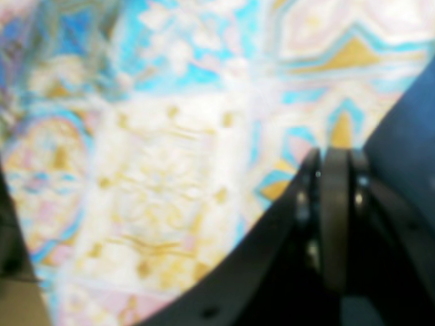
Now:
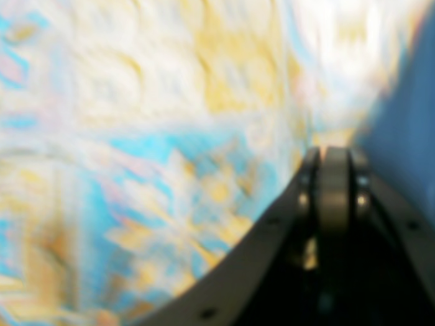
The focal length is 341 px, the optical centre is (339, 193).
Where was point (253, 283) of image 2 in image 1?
on the gripper
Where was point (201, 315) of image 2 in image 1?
on the gripper
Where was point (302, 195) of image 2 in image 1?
on the gripper
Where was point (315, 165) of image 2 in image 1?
on the gripper
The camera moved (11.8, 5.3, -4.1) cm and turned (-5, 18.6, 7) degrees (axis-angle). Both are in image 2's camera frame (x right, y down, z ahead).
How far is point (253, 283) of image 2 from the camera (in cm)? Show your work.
Match in image 1: it moves with the camera, so can't triangulate
Depth ~ 6.3 cm
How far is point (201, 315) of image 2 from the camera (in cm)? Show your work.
Match in image 1: it moves with the camera, so can't triangulate
Depth ~ 5.6 cm
